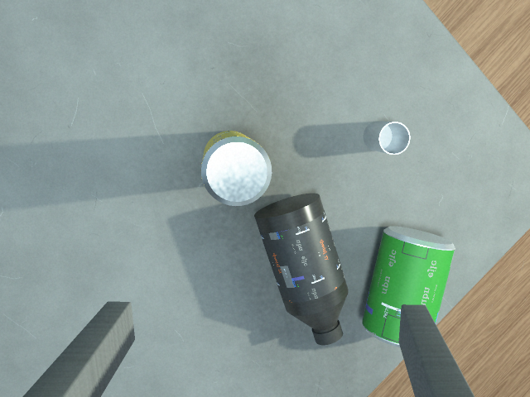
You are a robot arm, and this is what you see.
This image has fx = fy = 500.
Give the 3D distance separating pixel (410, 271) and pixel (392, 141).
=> Approx. 5.4 in
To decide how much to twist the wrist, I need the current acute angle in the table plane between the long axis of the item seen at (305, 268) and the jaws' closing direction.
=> Approx. 72 degrees
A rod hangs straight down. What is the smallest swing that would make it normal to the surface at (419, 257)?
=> Approx. 19 degrees
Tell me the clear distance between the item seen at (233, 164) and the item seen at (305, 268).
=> Approx. 1.3 in
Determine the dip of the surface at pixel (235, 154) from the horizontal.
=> Approx. 0 degrees
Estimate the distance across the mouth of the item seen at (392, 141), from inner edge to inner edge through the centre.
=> Approx. 1.2 in
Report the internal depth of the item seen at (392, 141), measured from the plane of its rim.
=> Approx. 1.8 in
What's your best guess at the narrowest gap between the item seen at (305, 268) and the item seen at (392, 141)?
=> Approx. 2.9 in
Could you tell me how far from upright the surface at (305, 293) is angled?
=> Approx. 70 degrees
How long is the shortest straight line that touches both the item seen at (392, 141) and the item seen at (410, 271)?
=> Approx. 3.0 in
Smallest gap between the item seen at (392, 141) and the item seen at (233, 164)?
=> Approx. 4.5 in
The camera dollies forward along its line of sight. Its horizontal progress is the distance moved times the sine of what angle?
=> Approx. 11 degrees
